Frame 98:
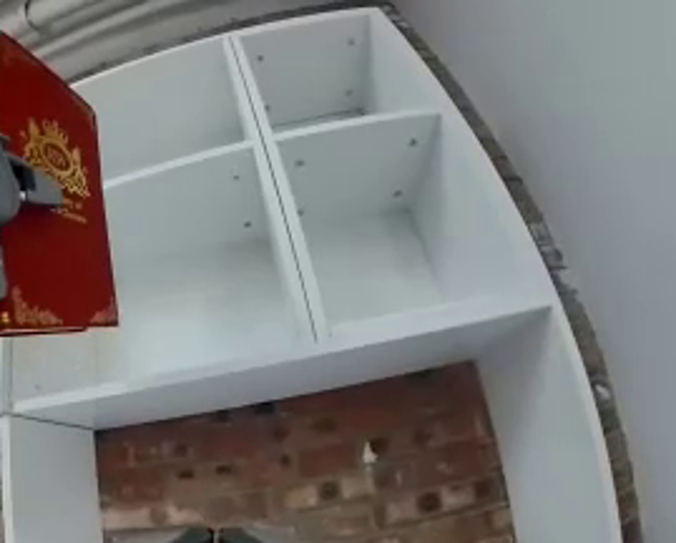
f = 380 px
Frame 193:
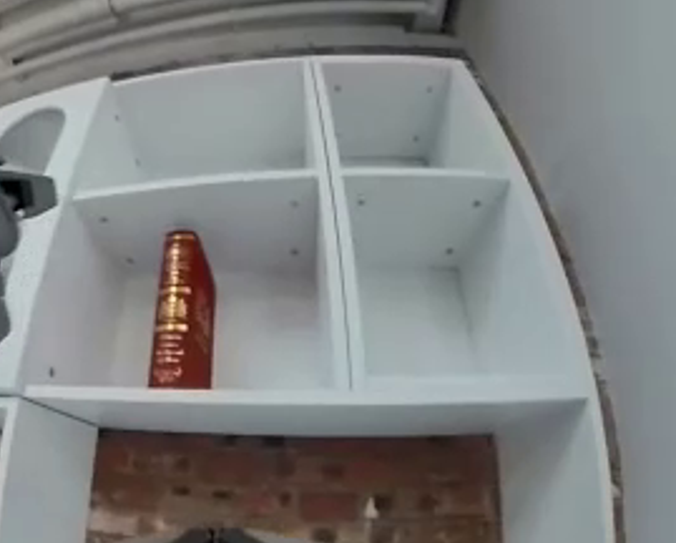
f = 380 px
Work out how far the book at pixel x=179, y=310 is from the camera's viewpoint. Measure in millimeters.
498 mm

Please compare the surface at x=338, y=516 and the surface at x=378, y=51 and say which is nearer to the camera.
the surface at x=338, y=516

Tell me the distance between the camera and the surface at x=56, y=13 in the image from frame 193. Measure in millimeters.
956 mm

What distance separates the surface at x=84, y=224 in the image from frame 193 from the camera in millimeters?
532 mm

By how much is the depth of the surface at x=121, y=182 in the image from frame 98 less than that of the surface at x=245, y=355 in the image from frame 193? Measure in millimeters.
133 mm

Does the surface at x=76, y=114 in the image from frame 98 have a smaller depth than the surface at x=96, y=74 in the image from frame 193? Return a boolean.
true

